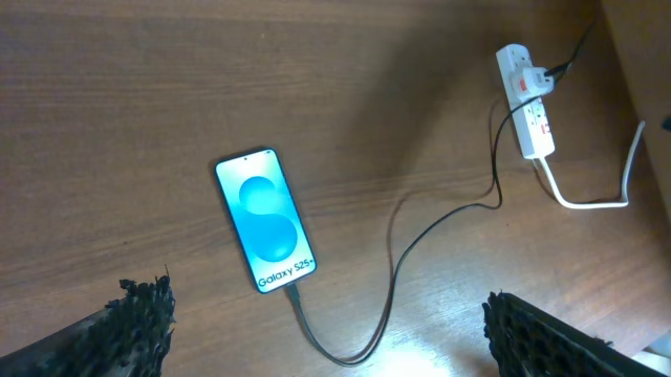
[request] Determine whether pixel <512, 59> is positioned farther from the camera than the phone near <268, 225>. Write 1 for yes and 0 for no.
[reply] 1
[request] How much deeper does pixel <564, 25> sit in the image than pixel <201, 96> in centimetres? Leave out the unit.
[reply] 33.7
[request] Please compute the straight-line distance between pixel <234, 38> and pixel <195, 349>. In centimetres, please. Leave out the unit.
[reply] 36.7
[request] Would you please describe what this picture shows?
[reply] A Galaxy S25 phone, or a model of one, lies on a brown wooden surface with a dark cable running toward a white power strip, and two dark gripper fingers show at the bottom edge.
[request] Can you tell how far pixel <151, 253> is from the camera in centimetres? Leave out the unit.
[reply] 35.2
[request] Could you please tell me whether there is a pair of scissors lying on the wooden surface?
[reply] No, there are no scissors on the wooden surface.
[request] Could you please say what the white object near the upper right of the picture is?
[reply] It is a white power strip with a plug in it.
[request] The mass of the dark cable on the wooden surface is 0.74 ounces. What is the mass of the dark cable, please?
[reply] 0.74 ounces
